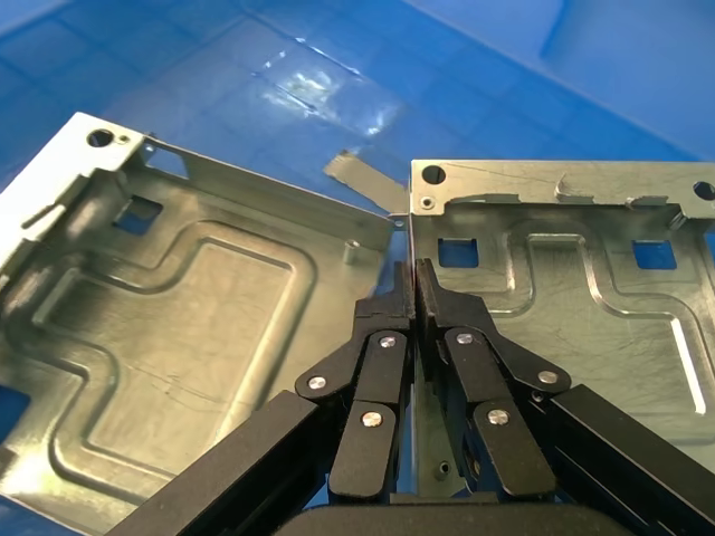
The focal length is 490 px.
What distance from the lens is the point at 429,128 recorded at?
20.8 cm

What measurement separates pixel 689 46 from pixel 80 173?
22.2 cm

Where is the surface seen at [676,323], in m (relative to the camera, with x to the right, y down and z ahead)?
(0.104, 0.018, 0.151)

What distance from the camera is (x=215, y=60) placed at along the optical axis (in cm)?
21.9

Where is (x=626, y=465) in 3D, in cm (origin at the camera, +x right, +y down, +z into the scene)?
(4.4, 3.3, 7.7)

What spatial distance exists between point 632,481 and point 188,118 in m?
0.194

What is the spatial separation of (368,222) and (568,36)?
0.132 metres

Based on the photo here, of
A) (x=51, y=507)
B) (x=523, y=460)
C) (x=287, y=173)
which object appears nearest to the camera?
(x=523, y=460)

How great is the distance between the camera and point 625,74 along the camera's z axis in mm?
204

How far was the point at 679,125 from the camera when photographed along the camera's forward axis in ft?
0.663

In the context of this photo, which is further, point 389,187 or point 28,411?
point 389,187

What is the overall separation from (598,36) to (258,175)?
6.11 inches

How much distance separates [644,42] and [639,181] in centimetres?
7.1

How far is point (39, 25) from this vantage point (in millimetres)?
219

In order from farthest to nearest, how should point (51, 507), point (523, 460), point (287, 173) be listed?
point (287, 173) > point (51, 507) > point (523, 460)

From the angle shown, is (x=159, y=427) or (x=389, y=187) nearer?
(x=159, y=427)

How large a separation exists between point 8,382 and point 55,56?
0.470ft

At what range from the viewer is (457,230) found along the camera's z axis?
167 millimetres

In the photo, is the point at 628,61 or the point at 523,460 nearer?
the point at 523,460

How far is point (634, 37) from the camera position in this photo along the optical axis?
192 millimetres

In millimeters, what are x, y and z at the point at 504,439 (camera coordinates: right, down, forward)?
(25, 29, 80)

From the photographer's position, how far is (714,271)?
0.156 meters

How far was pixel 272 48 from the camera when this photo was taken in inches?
8.85
